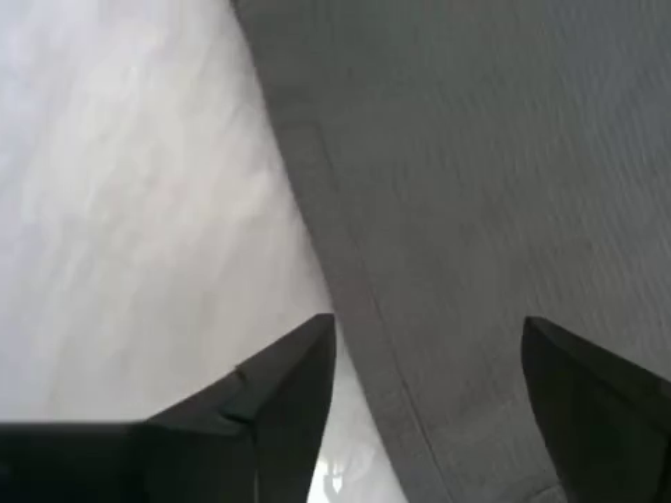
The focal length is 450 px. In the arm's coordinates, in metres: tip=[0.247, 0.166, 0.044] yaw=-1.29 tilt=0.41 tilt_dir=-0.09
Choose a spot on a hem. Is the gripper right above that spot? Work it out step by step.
Hem: pixel (359, 322)
Spot straight below the gripper: (399, 310)
Gap right in the picture ≈ -0.013 m
Gap up in the picture ≈ -0.003 m
Picture right, in the arm's axes = (cos(yaw), sin(yaw)) = (cos(-1.29), sin(-1.29)) = (0.277, -0.961)
Picture up, in the arm's axes = (-sin(yaw), cos(yaw)) = (0.961, 0.277)
Move = gap right × picture right + gap up × picture up = -0.013 × (0.277, -0.961) + (-0.003) × (0.961, 0.277) = (-0.006, 0.012) m
Target = tip + move = (0.247, 0.166) + (-0.006, 0.012) = (0.241, 0.178) m
Length of the move = √((-0.006)² + 0.012²) = 0.013 m
Lined up (within 0.02 m)? 0.013 < 0.02, so yes
